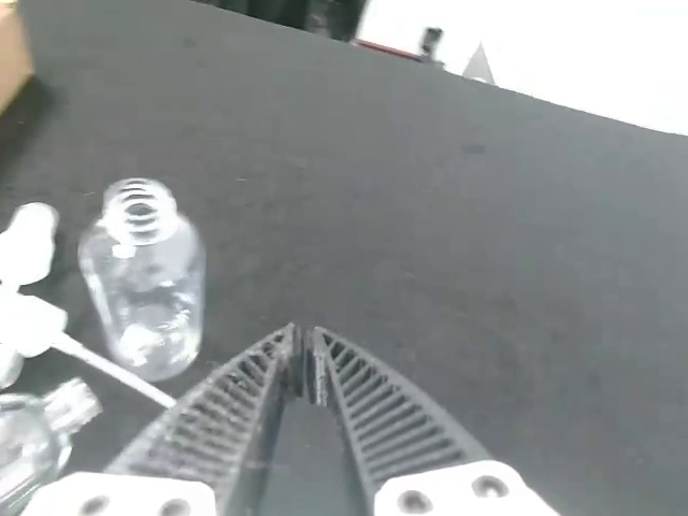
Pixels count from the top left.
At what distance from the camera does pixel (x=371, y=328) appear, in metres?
Approximately 0.270m.

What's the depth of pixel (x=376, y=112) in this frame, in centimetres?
Approximately 37.5cm.

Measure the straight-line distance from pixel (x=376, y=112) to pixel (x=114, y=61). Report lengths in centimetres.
Approximately 19.1cm.

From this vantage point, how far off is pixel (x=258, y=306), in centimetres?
Approximately 26.2cm.

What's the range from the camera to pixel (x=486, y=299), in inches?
Approximately 11.8in.

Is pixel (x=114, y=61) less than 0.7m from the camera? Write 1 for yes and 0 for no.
1

